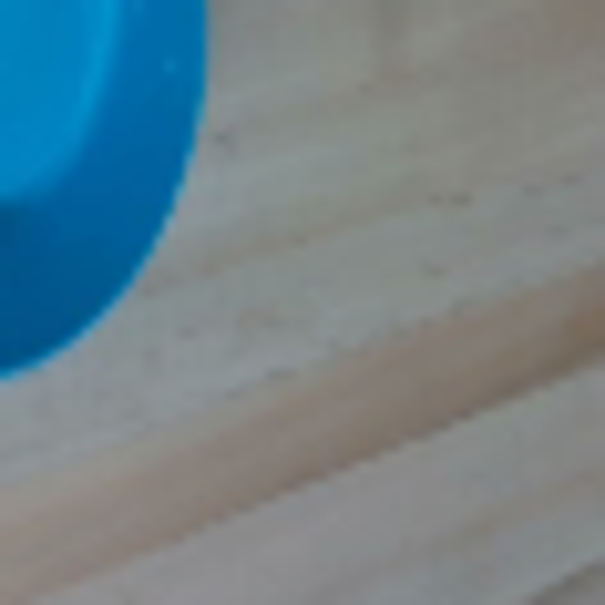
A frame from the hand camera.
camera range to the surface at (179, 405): 18.2 in
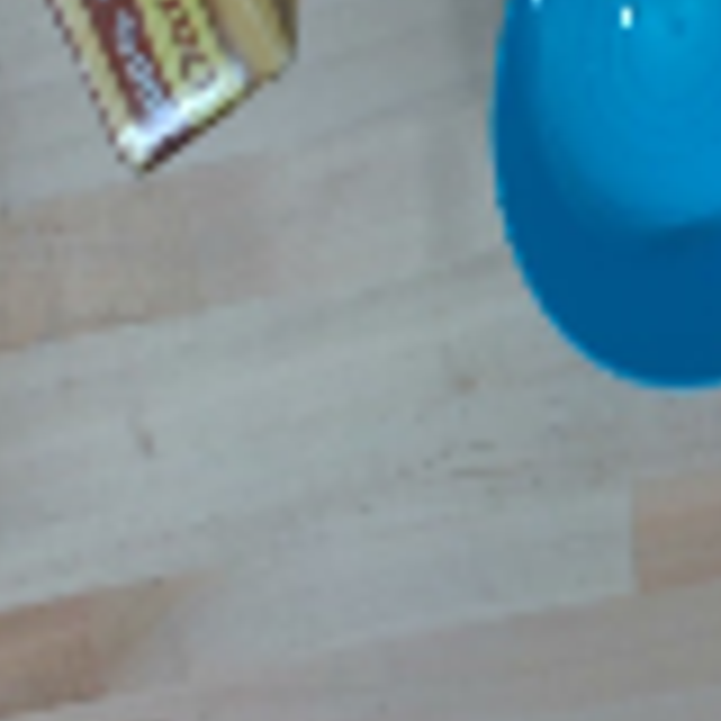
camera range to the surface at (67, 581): 17.3 in
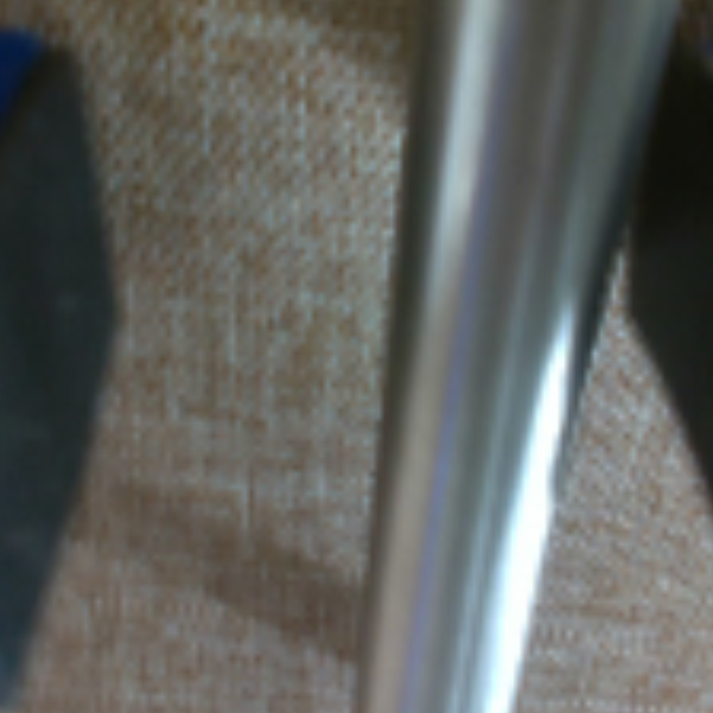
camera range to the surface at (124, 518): 3.5 in
